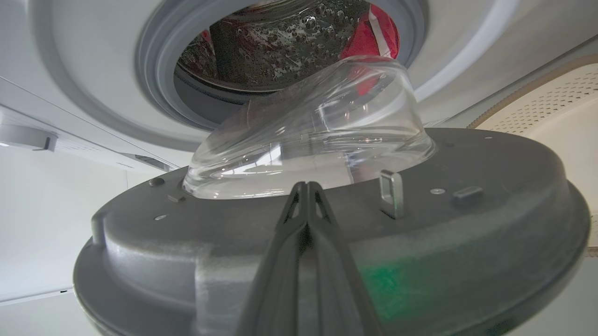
Depth of pixel (168, 56) from the viewer?
0.155 meters
